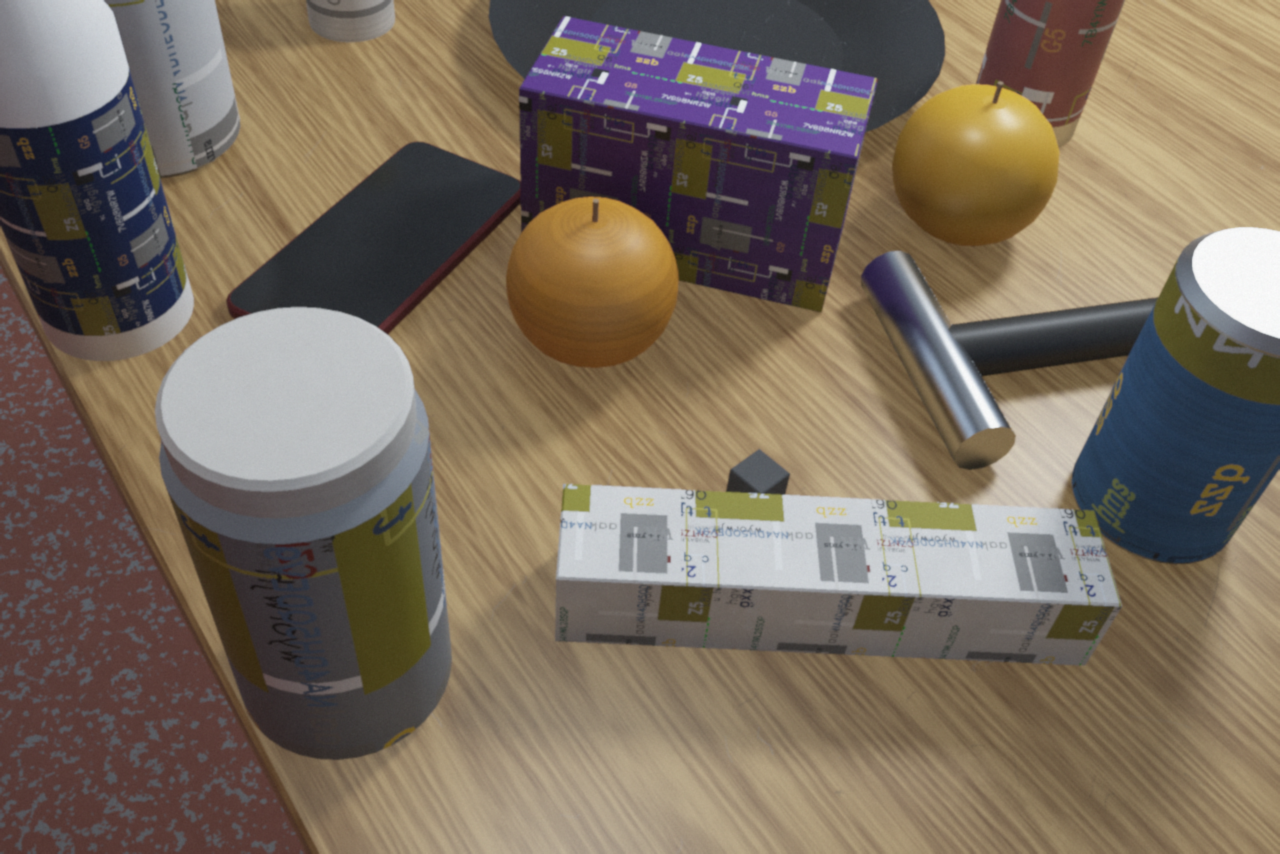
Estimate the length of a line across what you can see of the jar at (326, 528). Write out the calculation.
Physical size ≈ 6.9 cm
Edges: (197, 574), (434, 490)
Size in the image = sqrt((434 - 197)^2 + (574 - 490)^2) = 251 px
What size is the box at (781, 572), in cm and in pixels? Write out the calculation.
Physical size ≈ 19.5 cm
Edges: (557, 562), (1116, 588)
Size in the image = sqrt((1116 - 557)^2 + (588 - 562)^2) = 560 px
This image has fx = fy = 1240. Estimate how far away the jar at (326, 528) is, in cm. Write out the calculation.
Distance = focal length * physical size / size in the image = 1240 * 6.9 / 251 = 34.1 cm
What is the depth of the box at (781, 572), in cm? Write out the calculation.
Distance = focal length * physical size / size in the image = 1240 * 19.5 / 560 = 43.2 cm
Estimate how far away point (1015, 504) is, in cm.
50.7
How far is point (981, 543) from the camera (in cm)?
44.1
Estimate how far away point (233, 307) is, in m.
0.55
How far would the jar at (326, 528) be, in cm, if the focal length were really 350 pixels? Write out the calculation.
Distance = focal length * physical size / size in the image = 350 * 6.9 / 251 = 9.6 cm
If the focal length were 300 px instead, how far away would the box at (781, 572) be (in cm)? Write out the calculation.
Distance = focal length * physical size / size in the image = 300 * 19.5 / 560 = 10.4 cm
